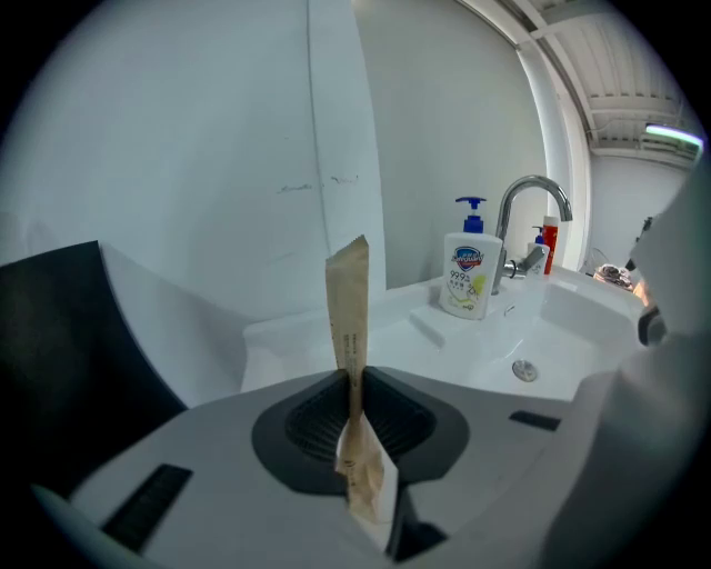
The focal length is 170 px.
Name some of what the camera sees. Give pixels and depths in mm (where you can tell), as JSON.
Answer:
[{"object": "sink counter", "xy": [300, 329], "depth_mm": 243}, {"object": "thin tan sachet", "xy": [347, 322]}, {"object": "soap bottle", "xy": [469, 272], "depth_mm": 231}]

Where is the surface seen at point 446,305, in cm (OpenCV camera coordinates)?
(16.3, 3.6, 28.2)

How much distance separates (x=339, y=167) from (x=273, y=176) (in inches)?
3.64

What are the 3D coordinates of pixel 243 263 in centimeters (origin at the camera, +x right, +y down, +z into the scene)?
(-16.1, -3.0, 21.4)

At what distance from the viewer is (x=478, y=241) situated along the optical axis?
20.9cm

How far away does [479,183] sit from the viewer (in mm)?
483

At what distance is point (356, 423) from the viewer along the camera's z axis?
3.82 inches

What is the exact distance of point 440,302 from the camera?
296 millimetres

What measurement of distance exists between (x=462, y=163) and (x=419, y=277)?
42.7 centimetres

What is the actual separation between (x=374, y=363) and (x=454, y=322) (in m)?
0.154

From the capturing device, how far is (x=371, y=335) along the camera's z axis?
0.274 metres

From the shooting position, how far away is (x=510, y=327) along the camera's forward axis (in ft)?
1.010

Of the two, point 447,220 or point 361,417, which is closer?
point 361,417

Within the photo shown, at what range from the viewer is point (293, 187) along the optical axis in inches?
8.03

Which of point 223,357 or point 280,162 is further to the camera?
point 223,357

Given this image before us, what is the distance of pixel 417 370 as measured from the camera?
0.206 meters

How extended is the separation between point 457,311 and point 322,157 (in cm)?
32.4
